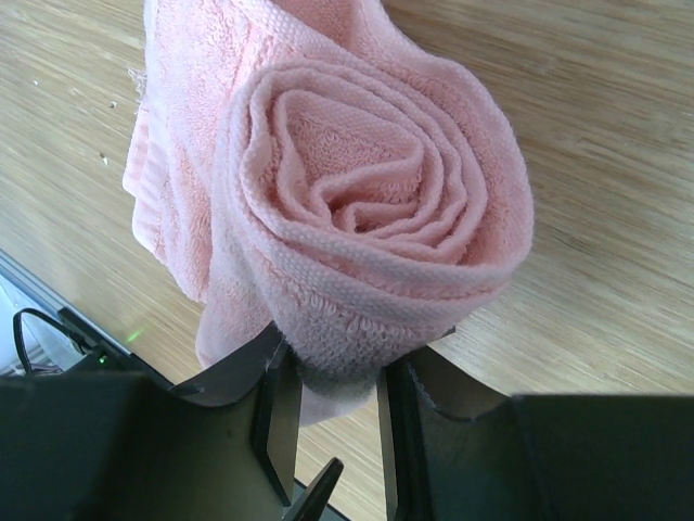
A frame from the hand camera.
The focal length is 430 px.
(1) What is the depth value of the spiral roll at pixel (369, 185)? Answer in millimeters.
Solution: Close to 96 mm.
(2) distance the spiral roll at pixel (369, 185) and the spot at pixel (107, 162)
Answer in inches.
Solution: Best guess: 9.2 in.
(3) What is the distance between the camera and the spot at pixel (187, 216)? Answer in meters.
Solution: Estimated at 0.180 m.
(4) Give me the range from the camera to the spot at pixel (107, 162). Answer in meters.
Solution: Close to 0.265 m.
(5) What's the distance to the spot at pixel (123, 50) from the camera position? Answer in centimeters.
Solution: That's 19.8 cm.
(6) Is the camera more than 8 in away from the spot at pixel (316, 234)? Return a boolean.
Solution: false
